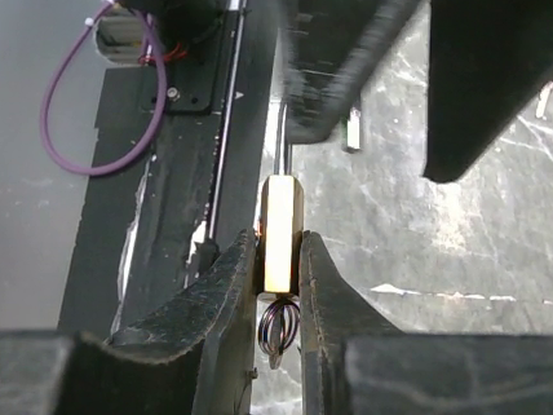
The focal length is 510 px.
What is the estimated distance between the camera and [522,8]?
0.567 ft

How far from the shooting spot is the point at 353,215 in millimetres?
428

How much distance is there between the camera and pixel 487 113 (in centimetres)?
17.9

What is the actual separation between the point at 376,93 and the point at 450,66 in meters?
0.272

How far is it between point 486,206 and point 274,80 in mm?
222

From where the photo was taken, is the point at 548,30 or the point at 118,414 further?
the point at 548,30

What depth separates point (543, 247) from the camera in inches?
15.48

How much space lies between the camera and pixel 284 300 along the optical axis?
0.440 feet

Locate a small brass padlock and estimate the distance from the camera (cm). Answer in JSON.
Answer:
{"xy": [281, 221], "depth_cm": 13.2}

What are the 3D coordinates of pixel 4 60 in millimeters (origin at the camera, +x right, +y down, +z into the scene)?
(-287, -156, 537)

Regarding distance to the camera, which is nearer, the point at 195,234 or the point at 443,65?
the point at 443,65

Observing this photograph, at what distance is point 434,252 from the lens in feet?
1.335

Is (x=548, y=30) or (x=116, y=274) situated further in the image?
(x=116, y=274)

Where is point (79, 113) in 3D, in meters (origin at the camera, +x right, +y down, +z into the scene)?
(-0.193, -0.093, 0.501)

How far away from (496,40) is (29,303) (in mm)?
427

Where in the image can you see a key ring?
(279, 325)

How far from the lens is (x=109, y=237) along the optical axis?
0.457 meters

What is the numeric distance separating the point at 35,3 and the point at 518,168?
1.714ft

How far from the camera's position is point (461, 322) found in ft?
1.276
